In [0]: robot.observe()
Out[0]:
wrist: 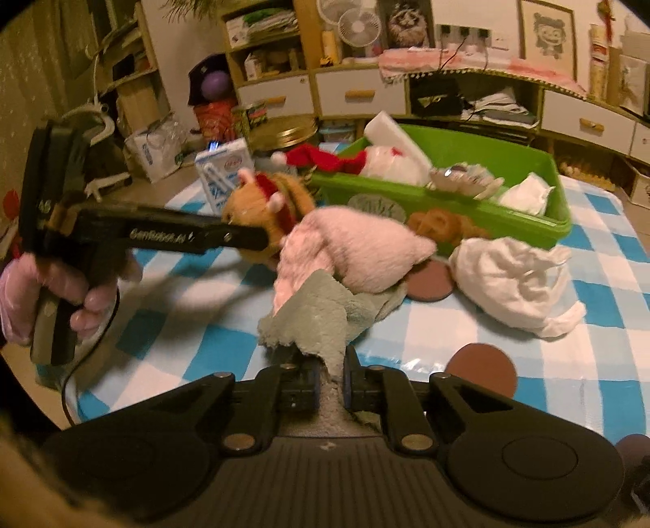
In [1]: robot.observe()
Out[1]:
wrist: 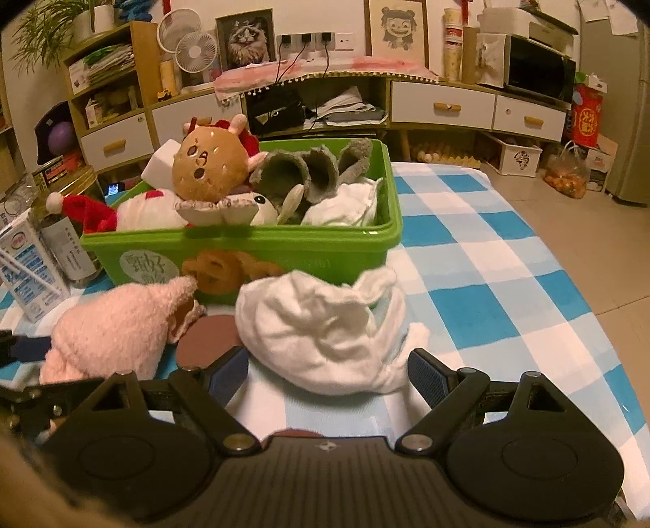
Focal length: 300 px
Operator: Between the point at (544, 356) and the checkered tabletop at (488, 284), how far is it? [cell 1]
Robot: 3.0 inches
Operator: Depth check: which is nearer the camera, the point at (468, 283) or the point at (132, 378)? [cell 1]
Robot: The point at (132, 378)
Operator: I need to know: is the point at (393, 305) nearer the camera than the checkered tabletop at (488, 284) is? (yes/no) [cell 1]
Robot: Yes
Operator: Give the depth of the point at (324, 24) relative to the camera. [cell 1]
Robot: 37.0 inches
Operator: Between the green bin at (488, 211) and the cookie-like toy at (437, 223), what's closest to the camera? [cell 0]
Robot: The green bin
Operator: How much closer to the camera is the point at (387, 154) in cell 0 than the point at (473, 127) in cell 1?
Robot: 30.1 inches
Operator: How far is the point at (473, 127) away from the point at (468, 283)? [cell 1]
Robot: 45.0 inches
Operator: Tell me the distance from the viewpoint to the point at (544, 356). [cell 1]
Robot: 6.4 inches
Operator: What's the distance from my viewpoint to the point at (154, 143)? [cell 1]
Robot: 37.9 inches
